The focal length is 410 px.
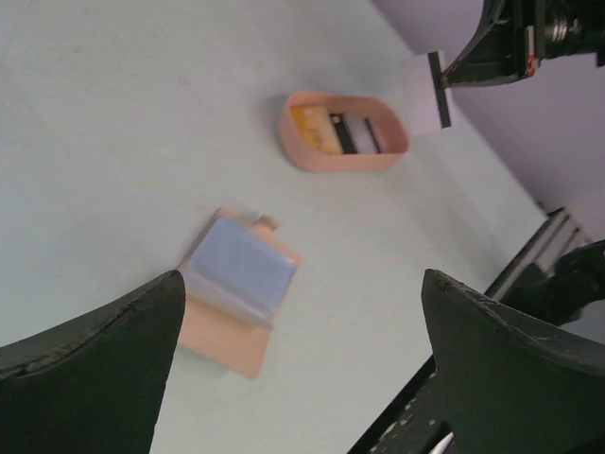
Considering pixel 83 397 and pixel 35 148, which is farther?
pixel 35 148

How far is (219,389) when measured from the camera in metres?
0.351

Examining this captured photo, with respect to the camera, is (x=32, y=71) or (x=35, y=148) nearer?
(x=35, y=148)

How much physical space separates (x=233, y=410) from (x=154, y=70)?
38.0 cm

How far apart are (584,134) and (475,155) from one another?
0.191 m

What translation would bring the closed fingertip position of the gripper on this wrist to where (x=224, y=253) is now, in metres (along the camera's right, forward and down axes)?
(-0.076, 0.250, 0.007)

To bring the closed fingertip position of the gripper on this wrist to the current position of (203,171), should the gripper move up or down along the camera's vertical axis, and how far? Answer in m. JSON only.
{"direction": "up", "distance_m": 0.078}

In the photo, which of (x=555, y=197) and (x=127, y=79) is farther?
(x=555, y=197)

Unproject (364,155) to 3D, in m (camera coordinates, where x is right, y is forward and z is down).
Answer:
(0.077, 0.505, -0.089)

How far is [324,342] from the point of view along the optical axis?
41.8cm

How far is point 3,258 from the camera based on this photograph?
32.1 centimetres

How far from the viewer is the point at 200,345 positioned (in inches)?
13.07

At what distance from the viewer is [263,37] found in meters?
0.596

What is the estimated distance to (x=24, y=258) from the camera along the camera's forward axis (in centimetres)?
32.7

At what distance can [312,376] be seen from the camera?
1.298 feet

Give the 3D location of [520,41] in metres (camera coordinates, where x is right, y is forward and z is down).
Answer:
(0.232, 0.427, -0.198)

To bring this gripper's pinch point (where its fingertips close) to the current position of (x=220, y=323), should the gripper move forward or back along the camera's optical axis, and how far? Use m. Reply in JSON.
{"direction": "forward", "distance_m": 0.205}

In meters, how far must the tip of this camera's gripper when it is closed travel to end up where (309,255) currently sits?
0.309

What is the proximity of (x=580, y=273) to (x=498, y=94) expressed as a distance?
1.417 feet

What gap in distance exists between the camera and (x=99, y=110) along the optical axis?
41.9 centimetres

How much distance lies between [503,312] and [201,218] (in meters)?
0.355

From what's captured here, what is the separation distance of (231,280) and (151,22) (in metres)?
0.350

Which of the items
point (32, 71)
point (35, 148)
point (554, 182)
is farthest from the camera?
point (554, 182)

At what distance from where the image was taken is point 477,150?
0.733 meters

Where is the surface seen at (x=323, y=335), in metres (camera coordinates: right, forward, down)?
(0.022, 0.421, 0.112)

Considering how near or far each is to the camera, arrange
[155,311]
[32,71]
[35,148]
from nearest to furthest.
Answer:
[155,311] < [35,148] < [32,71]

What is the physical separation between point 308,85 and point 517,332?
1.830 ft
